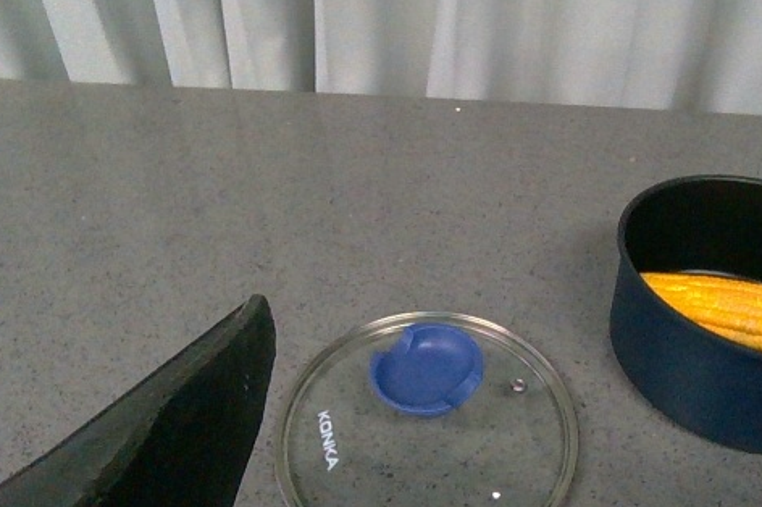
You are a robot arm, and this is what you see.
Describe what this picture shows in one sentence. A glass lid with a blue knob lies on a speckled grey surface next to a dark blue pot holding yellow corn, with a pale curtain behind and a dark gripper finger at the lower left.
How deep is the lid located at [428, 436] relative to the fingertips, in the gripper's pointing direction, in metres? I'd say 0.161 meters.
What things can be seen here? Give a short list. Pot, corn, glass lid, curtain, grey surface, gripper finger
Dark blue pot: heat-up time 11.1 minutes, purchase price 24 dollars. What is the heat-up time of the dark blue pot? 11.1 minutes
